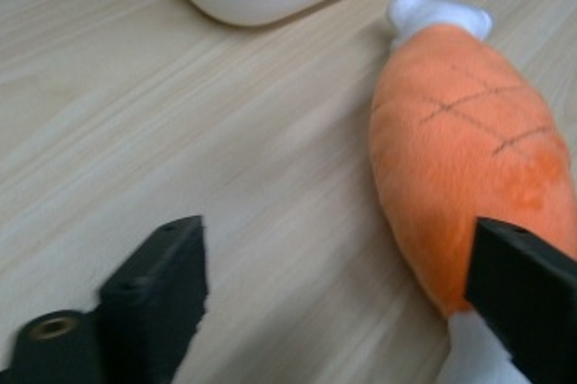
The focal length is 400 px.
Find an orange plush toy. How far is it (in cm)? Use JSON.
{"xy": [470, 154], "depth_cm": 12.8}
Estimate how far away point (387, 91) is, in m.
0.153
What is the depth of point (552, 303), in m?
0.070
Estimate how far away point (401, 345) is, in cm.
14.9
